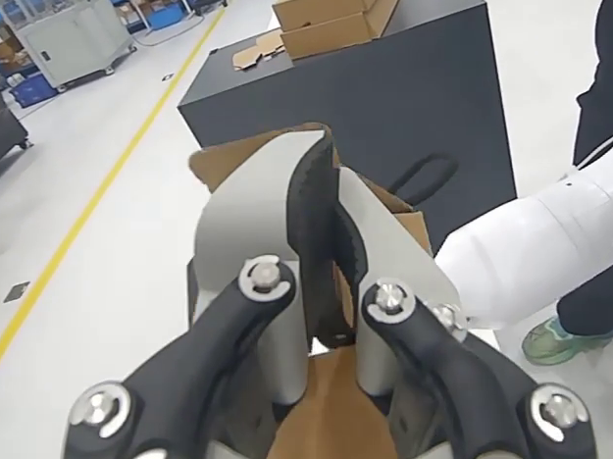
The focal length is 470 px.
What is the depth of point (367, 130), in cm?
110.8
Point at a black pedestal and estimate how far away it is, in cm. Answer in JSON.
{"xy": [413, 93], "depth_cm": 105.6}
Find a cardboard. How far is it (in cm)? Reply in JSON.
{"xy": [356, 28], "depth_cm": 99.2}
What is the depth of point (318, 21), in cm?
100.7
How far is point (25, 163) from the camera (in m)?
3.953
